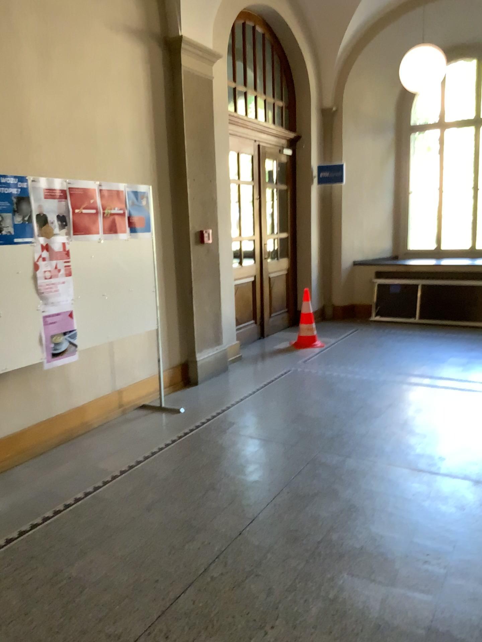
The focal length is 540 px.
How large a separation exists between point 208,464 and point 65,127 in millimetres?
2647

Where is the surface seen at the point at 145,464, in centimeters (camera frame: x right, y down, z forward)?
(-65, 103, 368)

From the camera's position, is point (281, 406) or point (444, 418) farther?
point (281, 406)

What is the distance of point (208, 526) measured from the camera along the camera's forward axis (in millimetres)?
2885

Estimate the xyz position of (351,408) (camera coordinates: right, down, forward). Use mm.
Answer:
(958, 815, 4617)

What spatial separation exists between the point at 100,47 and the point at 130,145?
2.55 feet

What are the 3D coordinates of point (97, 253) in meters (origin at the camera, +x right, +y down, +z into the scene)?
(-1.05, -0.45, 3.99)

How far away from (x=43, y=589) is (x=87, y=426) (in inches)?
77.6

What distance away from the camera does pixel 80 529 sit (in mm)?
2893

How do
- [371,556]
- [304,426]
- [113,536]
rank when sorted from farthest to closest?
[304,426], [113,536], [371,556]

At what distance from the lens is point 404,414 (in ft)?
14.7

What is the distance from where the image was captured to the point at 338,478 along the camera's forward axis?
3375 millimetres

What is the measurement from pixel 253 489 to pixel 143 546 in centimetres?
81

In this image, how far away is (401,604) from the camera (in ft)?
7.44

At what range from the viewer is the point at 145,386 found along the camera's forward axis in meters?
4.97

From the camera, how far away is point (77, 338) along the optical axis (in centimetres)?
384

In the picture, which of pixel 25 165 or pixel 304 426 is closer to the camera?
pixel 25 165

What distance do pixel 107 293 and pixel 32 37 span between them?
6.02ft

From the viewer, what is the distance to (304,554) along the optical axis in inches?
103

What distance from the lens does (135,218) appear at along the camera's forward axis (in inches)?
172

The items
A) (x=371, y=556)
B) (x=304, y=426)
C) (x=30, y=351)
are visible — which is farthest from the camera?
(x=304, y=426)

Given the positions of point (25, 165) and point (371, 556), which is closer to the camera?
point (371, 556)

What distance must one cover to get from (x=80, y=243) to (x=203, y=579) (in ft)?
7.85
